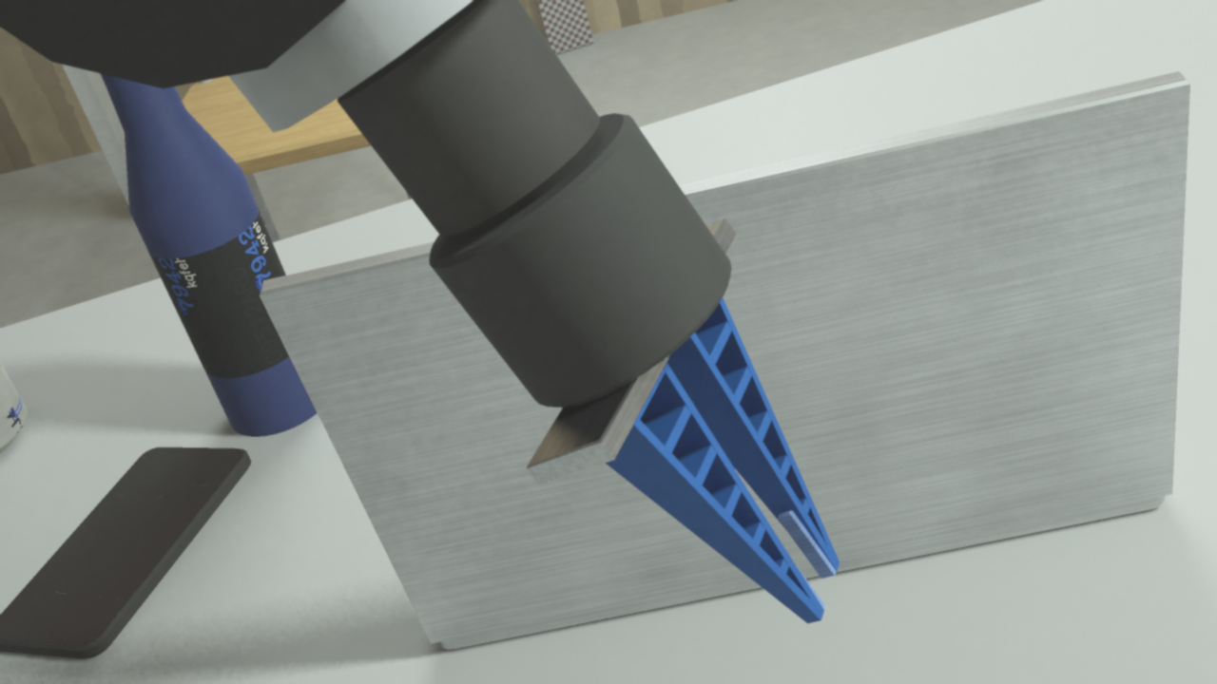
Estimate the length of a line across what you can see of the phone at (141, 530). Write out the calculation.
Physical span ≈ 14.5 cm
Edges: (33, 654), (216, 447)
Span in pixels = sqrt((216 - 33)^2 + (654 - 447)^2) = 276 px
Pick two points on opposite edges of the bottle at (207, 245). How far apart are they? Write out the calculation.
Physical span ≈ 5.8 cm
Edges: (156, 268), (263, 222)
Span in pixels = sqrt((263 - 156)^2 + (268 - 222)^2) = 116 px
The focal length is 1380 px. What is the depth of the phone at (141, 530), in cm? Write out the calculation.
Distance from the camera = focal length * physical span / span in pixels = 1380 * 14.5 / 276 = 72.5 cm
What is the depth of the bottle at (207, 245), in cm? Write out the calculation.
Distance from the camera = focal length * physical span / span in pixels = 1380 * 5.8 / 116 = 69.0 cm
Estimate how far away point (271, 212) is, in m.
3.039
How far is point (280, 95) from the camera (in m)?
0.296
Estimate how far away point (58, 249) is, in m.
3.146
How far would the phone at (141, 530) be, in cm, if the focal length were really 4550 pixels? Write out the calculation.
Distance from the camera = focal length * physical span / span in pixels = 4550 * 14.5 / 276 = 239.0 cm
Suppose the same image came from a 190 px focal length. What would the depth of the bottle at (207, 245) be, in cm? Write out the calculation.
Distance from the camera = focal length * physical span / span in pixels = 190 * 5.8 / 116 = 9.5 cm
